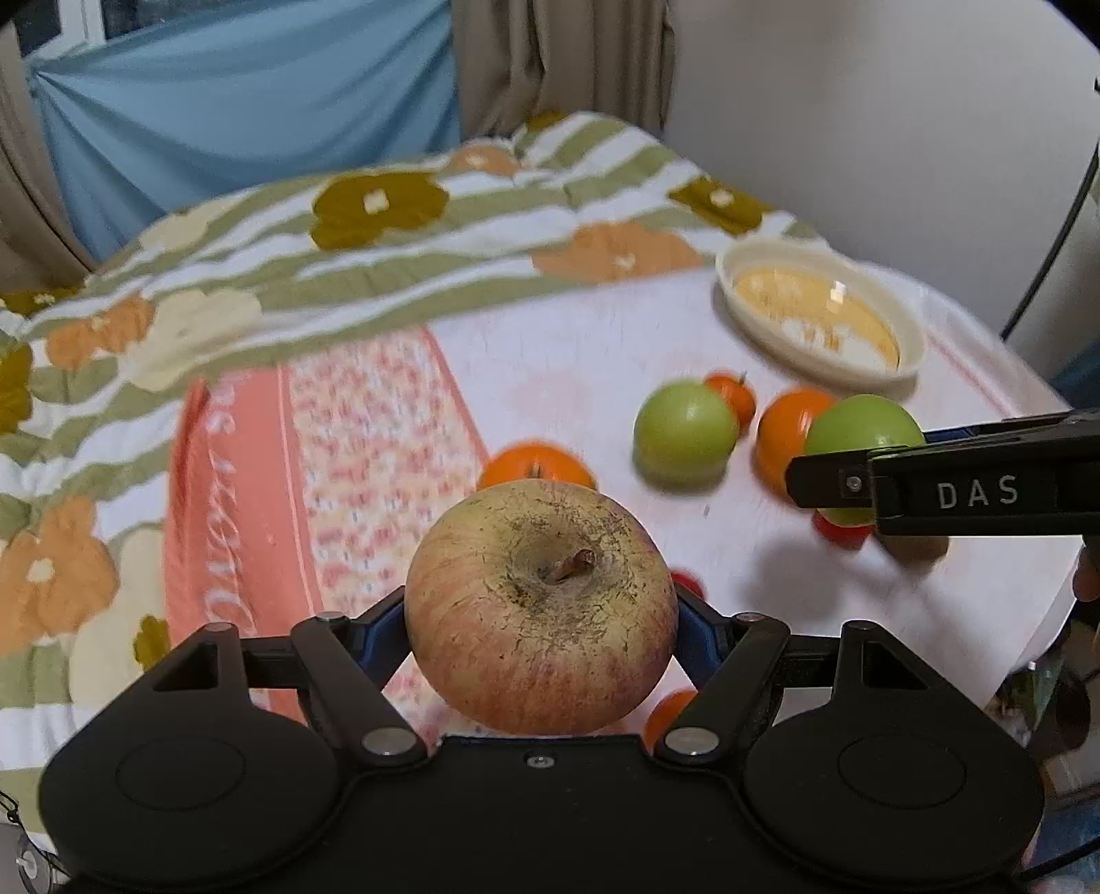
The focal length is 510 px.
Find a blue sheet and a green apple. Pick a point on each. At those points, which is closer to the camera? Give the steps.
Blue sheet: at (181, 144), depth ≈ 87.5 cm
Green apple: at (685, 430), depth ≈ 24.9 cm
Comparison: 24.9 < 87.5
Closer to the camera: green apple
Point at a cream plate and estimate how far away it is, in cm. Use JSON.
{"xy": [819, 311], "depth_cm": 38.8}
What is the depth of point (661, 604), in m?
0.11
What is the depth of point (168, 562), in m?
0.18
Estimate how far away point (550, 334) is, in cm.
35.6
